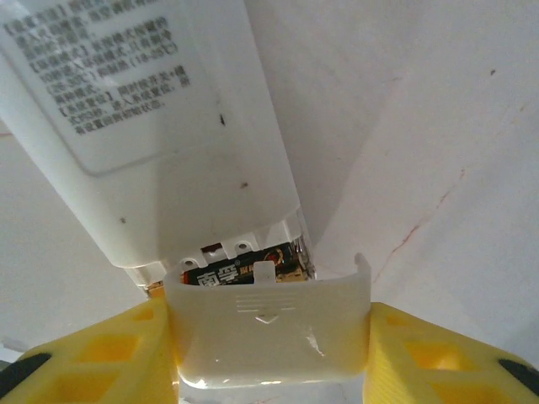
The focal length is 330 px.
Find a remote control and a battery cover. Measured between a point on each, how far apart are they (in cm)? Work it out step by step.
Remote control: at (152, 126), depth ≈ 6.6 cm
Battery cover: at (269, 320), depth ≈ 8.2 cm
Difference across the image ≈ 5.1 cm
Depth difference = 8.2 - 6.6 = 1.6 cm
Straight-line distance = sqrt(difference across the image^2 + depth difference^2) = sqrt(5.1^2 + 1.6^2) = 5.3 cm
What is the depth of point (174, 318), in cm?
8.1
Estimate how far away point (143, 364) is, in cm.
6.2
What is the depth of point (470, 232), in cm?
12.3
